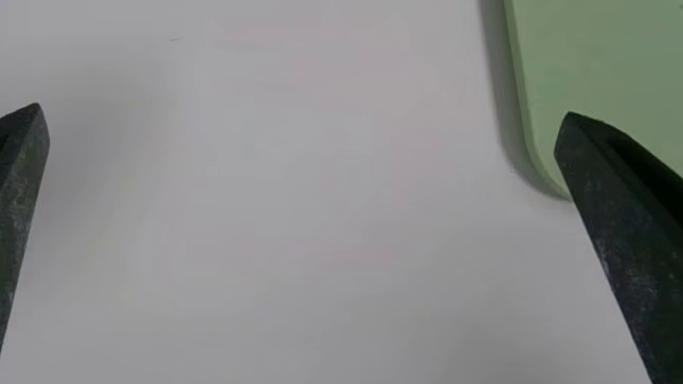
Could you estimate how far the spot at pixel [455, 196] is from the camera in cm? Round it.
about 30 cm

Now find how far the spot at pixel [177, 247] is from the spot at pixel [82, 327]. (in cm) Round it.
about 5 cm

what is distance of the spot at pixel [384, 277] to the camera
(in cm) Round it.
about 29 cm

